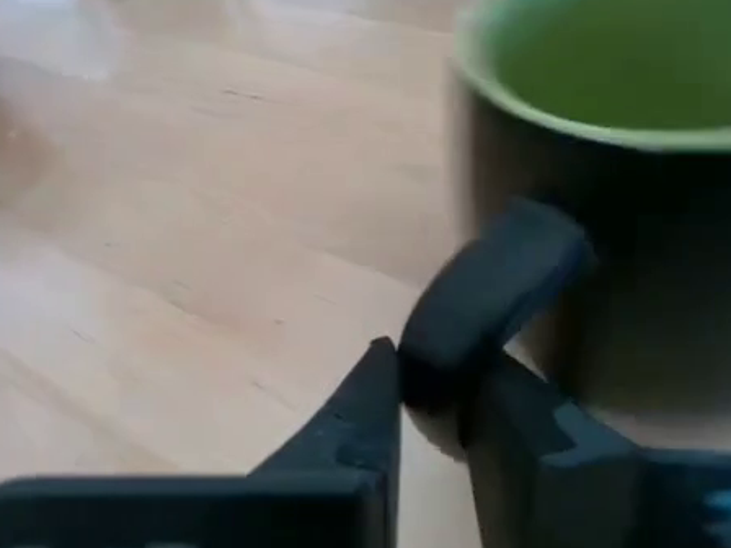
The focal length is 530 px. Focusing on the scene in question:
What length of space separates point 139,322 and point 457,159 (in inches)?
5.76

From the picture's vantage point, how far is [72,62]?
322 mm

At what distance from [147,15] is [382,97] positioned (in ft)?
0.605

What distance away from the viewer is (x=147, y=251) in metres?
0.230

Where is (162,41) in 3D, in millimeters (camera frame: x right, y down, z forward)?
(-121, -139, 315)

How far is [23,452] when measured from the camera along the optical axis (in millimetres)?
191

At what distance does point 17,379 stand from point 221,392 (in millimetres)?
87

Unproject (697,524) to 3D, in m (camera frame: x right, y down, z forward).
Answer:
(0.023, 0.018, 0.037)

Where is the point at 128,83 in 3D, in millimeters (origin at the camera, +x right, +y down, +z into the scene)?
(-134, -107, 299)

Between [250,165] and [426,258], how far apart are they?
0.099 metres

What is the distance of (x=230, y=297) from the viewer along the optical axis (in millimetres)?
209

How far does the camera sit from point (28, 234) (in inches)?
9.84

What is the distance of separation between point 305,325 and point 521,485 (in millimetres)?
136

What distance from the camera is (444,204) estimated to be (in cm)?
21.3

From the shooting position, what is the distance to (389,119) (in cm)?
24.4

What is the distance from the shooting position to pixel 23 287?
232mm

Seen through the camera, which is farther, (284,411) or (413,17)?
(413,17)

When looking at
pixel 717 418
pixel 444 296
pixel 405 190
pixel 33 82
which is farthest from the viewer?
pixel 33 82

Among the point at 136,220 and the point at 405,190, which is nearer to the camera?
the point at 405,190

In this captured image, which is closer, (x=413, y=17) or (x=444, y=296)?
(x=444, y=296)

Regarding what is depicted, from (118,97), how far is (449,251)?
0.213 metres

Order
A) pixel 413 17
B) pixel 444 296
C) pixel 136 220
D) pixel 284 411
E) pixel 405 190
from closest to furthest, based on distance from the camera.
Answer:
pixel 444 296 → pixel 284 411 → pixel 405 190 → pixel 136 220 → pixel 413 17

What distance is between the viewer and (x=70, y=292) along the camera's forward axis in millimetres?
226
